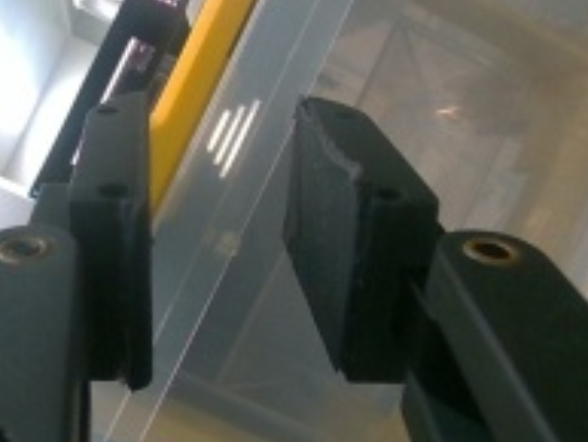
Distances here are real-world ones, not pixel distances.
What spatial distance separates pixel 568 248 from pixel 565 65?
0.137ft

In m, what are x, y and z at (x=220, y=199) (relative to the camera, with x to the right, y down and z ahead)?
(-0.013, -0.004, 0.113)

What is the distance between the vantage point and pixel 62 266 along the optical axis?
0.238ft

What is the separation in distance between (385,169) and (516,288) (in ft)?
0.081

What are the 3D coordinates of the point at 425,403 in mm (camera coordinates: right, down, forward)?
(16, 22, 86)

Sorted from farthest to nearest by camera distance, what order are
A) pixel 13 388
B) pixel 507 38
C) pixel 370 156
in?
pixel 507 38
pixel 370 156
pixel 13 388

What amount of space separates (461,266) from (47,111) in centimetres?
200.3

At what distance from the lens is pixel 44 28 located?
1.923m

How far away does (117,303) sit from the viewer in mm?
84

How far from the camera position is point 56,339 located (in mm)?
62

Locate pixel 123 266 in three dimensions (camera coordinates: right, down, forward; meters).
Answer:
(-0.022, 0.006, 0.082)

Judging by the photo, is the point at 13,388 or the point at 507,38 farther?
the point at 507,38

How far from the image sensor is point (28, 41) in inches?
74.60

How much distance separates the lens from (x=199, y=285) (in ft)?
0.365

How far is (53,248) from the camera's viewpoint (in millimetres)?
75

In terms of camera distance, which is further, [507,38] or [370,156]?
[507,38]

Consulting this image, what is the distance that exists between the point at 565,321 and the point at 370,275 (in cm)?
2.4

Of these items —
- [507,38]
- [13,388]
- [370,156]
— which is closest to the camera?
[13,388]

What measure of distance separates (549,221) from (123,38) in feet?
4.774

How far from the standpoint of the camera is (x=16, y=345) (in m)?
0.060

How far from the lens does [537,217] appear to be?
0.163 metres
